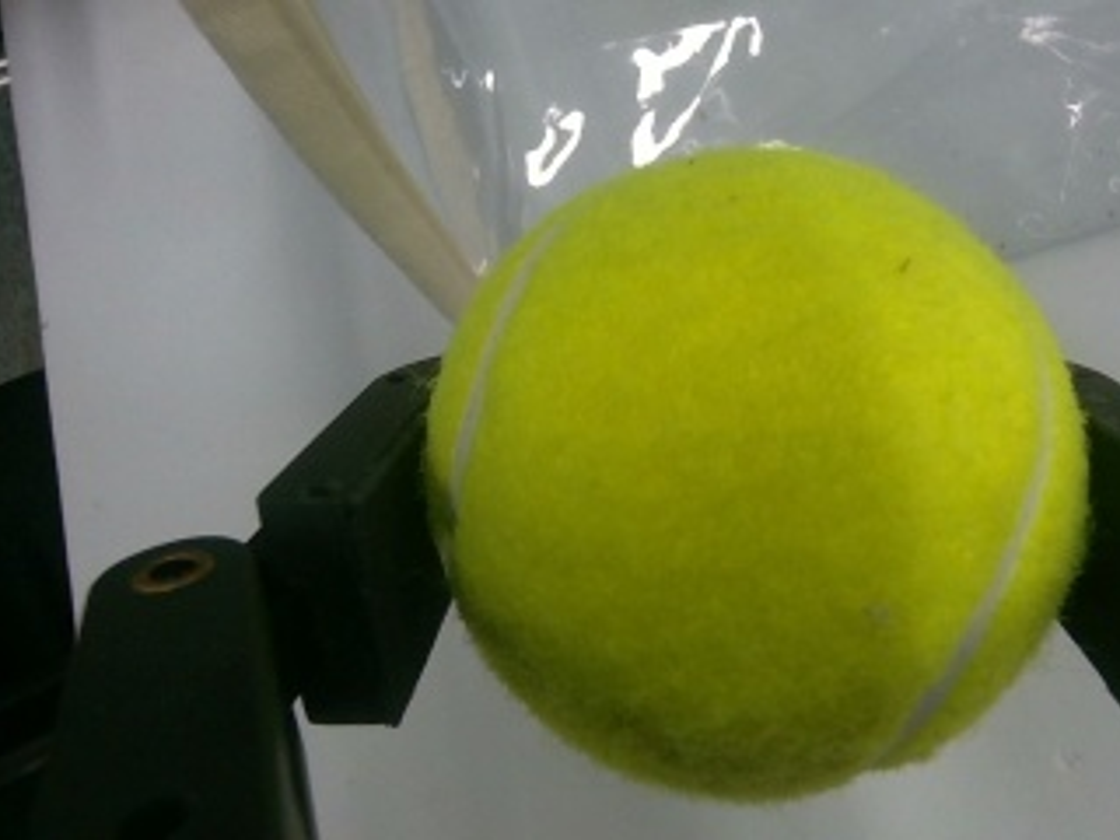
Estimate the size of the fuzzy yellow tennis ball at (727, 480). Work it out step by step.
Real size ≈ 6.8 cm
Opposite edges: (447, 567), (1069, 374)
Size in pixels = √((1069 − 447)² + (567 − 374)²) = 651 px
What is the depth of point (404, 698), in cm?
8.0
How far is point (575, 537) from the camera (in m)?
0.069
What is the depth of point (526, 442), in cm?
7.2
